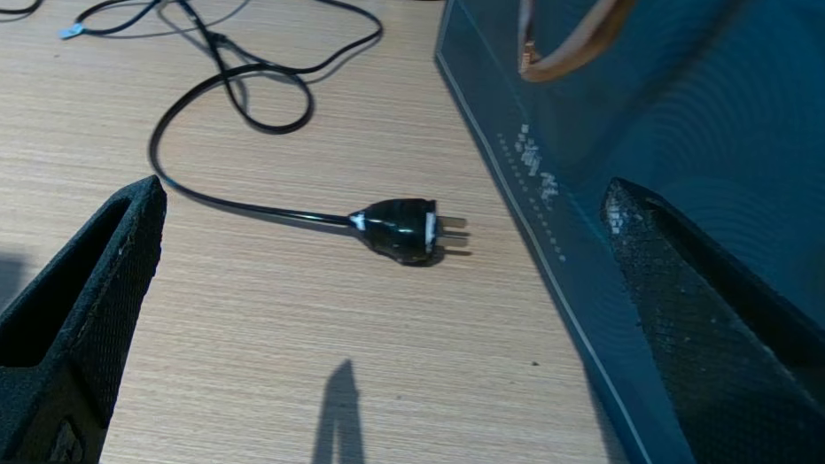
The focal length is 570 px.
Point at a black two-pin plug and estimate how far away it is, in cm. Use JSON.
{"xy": [401, 227], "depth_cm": 28.7}
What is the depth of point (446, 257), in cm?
30.3
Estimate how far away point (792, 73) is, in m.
0.149
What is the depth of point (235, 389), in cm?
24.3
